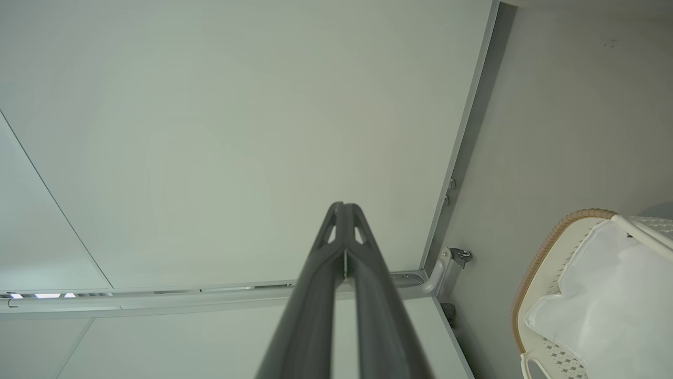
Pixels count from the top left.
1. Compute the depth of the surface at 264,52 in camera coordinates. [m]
Around 0.581 m
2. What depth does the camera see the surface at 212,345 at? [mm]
Around 733 mm
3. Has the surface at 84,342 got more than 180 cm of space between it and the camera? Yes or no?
No
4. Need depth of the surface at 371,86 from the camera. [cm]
Around 63.8 cm
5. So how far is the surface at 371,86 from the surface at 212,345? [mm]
Around 839 mm
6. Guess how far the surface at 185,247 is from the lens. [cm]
Around 84.0 cm
